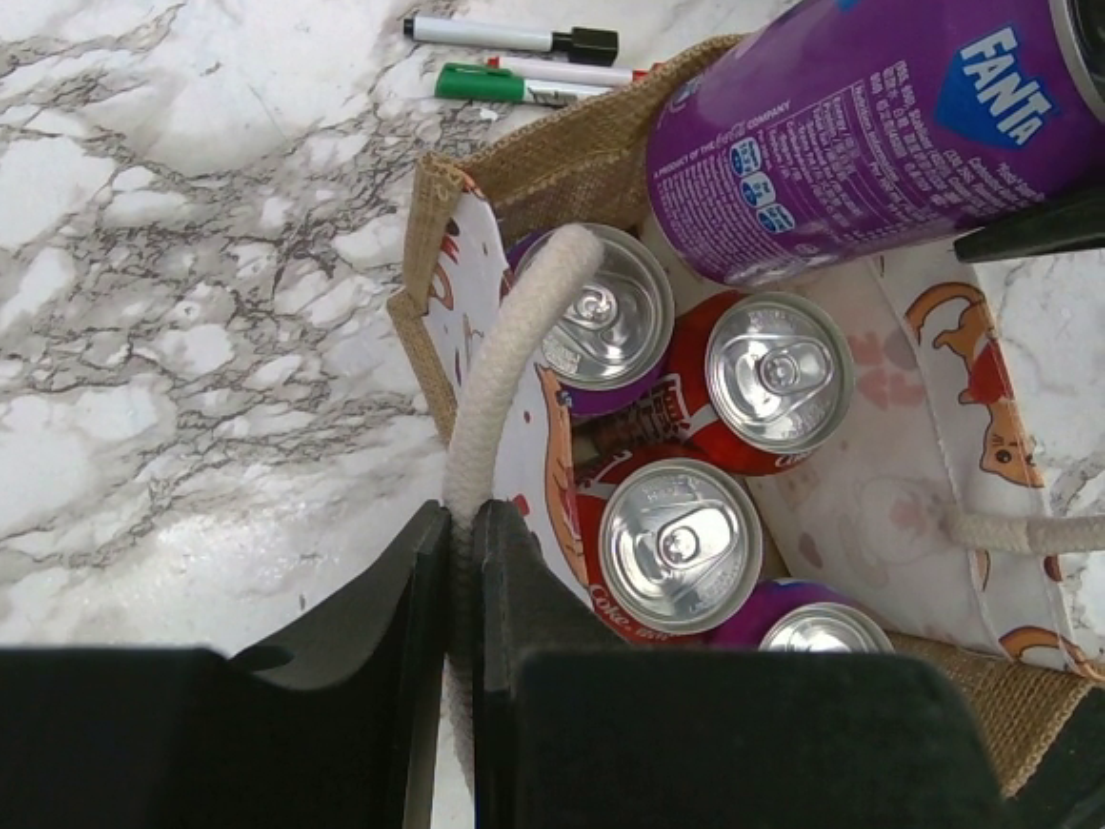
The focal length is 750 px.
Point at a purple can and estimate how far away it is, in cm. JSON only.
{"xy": [606, 343], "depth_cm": 23.3}
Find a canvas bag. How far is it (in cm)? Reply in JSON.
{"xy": [564, 168], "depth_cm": 21.2}
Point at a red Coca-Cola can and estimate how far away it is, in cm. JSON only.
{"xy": [755, 385], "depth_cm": 24.0}
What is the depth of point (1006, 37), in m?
0.12
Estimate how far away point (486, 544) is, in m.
0.12
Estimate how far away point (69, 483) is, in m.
0.31
